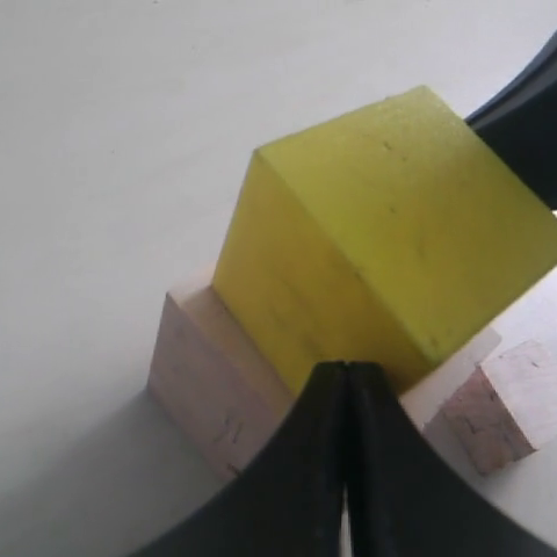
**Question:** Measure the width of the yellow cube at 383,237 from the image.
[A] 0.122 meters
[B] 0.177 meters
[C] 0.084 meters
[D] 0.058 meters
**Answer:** D

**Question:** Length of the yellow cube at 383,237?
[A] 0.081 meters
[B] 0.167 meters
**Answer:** A

